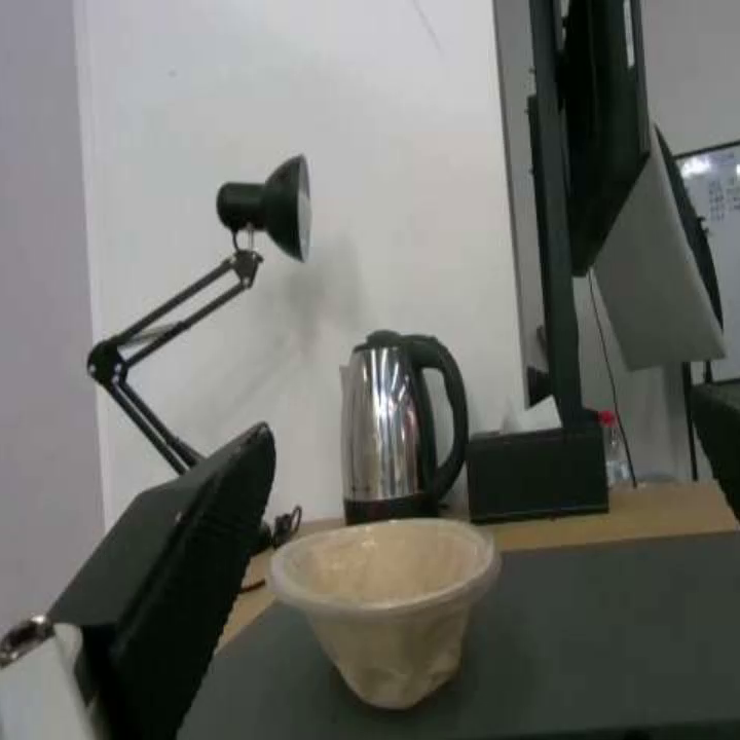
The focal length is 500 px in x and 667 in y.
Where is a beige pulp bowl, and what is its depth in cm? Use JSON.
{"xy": [386, 605], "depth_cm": 27.0}
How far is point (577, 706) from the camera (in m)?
0.307
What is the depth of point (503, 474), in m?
0.736
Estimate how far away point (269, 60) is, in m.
0.958
